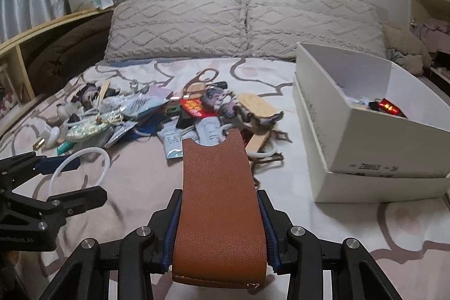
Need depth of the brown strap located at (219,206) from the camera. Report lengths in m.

Looks like 0.100 m.

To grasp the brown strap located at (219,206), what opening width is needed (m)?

0.042 m, roughly.

